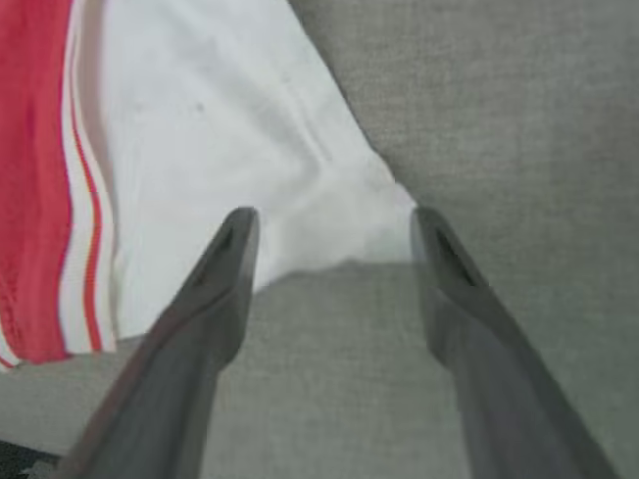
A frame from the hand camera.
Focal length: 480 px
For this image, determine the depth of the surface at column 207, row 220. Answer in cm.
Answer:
15.9 centimetres
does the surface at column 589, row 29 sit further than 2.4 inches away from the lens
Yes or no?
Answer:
yes
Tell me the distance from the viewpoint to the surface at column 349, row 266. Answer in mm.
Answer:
148 millimetres
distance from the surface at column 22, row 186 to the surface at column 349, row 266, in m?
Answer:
0.129 metres
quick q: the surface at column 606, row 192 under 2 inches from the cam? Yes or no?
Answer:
no
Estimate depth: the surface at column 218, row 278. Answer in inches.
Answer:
3.5 inches
